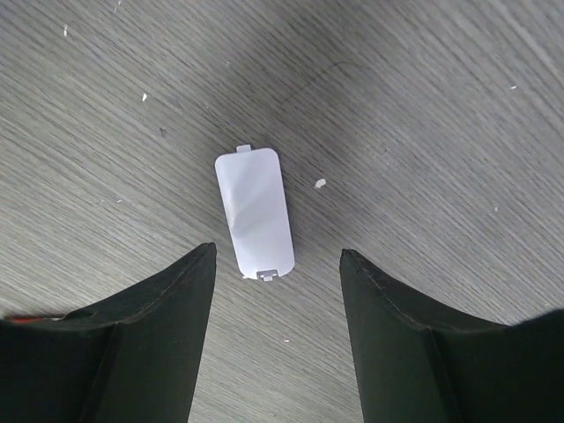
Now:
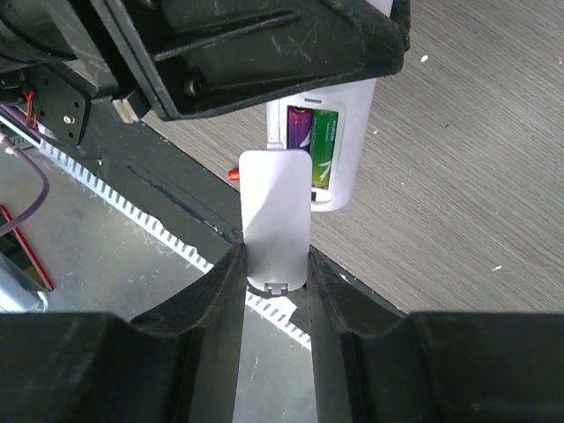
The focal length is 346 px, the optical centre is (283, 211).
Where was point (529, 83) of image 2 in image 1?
[458, 229]
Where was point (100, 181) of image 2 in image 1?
out of view
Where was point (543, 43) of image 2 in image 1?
[479, 183]
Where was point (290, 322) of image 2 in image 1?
out of view
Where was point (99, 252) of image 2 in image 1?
out of view
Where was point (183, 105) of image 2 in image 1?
moved
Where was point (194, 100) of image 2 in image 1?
moved
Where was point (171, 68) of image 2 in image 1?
moved
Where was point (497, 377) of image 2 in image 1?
on the gripper
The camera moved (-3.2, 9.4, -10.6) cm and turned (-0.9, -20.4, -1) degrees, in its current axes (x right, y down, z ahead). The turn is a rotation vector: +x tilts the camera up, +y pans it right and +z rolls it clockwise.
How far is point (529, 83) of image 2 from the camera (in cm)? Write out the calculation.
In image 1: (458, 229)
Lens distortion: small
Corrected for the turn = (458, 229) rotated by (0.9, 20.4, 1) degrees = (656, 234)
Disparity in y = 234 - 83 = 151 px
Pixels from centre = 234 - 211 = 23 px
Depth = (focal length * move down - pixels from centre * move ahead) / disparity = (346 * 9.4 - 23 * (-10.6)) / 151 = (3252.4 - (-243.8)) / 151 = 3496.2 / 151 = 23.2 cm
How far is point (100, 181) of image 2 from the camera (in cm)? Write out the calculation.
In image 1: out of view, so can't triangulate
Depth by eye ~ 40.8 cm
